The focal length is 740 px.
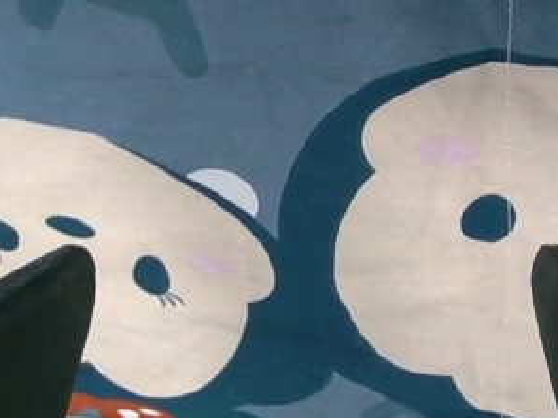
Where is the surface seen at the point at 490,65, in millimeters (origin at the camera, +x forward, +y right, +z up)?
(168, 49, 34)

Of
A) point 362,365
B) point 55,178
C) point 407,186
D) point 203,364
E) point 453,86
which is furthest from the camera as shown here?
point 203,364

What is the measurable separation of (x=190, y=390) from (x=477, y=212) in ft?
0.494

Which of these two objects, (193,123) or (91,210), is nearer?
(193,123)

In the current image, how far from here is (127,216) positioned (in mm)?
241

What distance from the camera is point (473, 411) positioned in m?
0.266

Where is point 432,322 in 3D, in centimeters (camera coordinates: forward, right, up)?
(23.8, 4.9, -3.6)

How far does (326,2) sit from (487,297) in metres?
0.106

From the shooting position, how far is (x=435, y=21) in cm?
16.4

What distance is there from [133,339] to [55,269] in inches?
6.38

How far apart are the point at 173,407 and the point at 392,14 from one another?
0.205m

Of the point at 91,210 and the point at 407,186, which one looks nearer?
the point at 407,186

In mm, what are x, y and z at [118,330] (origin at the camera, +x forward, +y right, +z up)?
(287, -60, -45)

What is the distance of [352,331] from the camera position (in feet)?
0.825

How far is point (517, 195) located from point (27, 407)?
13.0 centimetres

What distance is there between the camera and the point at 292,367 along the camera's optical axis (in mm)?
275

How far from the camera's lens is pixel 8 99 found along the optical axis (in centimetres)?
21.8

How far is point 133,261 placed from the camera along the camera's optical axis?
0.840 ft

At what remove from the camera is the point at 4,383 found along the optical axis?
11.2 cm

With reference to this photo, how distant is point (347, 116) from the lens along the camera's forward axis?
0.624ft

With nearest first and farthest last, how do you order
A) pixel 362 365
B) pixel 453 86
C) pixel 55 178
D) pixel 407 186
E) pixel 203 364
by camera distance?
pixel 453 86, pixel 407 186, pixel 55 178, pixel 362 365, pixel 203 364

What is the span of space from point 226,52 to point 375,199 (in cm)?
5.9

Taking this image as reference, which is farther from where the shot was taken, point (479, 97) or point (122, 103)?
point (122, 103)
